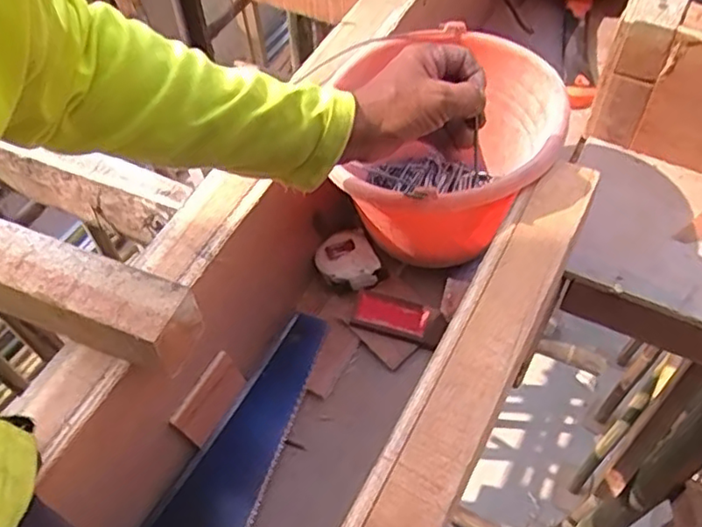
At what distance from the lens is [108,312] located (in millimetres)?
450

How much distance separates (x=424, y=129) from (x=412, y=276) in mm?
268

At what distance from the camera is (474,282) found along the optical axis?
52.3cm

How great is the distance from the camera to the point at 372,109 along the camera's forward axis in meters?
0.480

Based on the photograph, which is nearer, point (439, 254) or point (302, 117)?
point (302, 117)

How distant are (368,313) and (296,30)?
158.1 cm

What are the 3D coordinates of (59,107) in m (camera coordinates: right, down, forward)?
(-0.173, -0.093, 0.383)

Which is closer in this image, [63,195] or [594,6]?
[63,195]

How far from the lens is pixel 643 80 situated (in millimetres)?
763

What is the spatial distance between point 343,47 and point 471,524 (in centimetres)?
161.1

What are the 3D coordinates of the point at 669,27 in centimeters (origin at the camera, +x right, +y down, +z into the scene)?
(34.6, -25.7, 69.9)

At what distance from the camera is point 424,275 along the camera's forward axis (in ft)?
2.365

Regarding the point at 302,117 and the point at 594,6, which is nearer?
the point at 302,117

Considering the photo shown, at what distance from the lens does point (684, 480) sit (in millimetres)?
1136

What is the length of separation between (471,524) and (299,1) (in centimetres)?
160.3

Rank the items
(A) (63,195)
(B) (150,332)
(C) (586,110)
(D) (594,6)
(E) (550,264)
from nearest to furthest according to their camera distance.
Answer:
(B) (150,332), (E) (550,264), (A) (63,195), (C) (586,110), (D) (594,6)

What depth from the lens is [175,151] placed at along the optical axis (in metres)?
0.445

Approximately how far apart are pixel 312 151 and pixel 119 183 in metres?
0.234

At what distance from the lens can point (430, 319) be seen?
0.694 metres

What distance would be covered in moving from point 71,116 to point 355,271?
36.0cm

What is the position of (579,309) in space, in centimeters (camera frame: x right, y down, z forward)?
(27.1, 5.4, 76.1)

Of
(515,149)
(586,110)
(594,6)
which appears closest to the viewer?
(515,149)

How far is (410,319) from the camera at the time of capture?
2.267 feet
